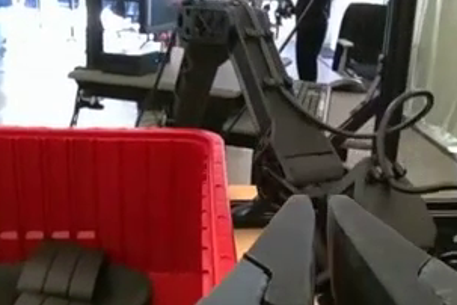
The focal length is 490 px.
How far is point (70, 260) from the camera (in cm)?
58.4
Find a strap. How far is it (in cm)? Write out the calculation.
Position in the image: (64, 266)
Opposite edges: (24, 265), (99, 275)
Span in the image = √((99 − 24)² + (275 − 265)²) = 76 px
Real span ≈ 8.6 cm
Distance = focal length × real span ÷ span in the image = 490 × 8.6 ÷ 76 = 55.4 cm
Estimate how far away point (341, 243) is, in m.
0.090
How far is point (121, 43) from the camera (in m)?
1.347
